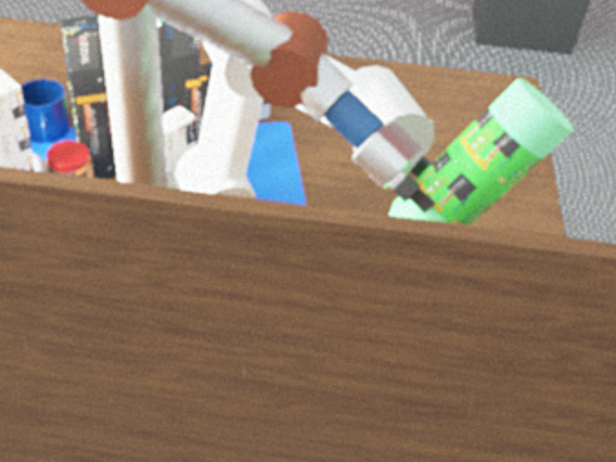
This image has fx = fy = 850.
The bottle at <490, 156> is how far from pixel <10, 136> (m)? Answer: 0.71 metres.
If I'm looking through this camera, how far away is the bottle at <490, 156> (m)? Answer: 0.87 metres.
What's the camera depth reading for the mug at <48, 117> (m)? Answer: 1.51 metres.
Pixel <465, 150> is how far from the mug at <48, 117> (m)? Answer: 0.89 metres.
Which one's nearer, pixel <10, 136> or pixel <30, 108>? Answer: Pixel <10, 136>.
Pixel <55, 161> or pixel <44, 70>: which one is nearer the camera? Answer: Pixel <55, 161>.
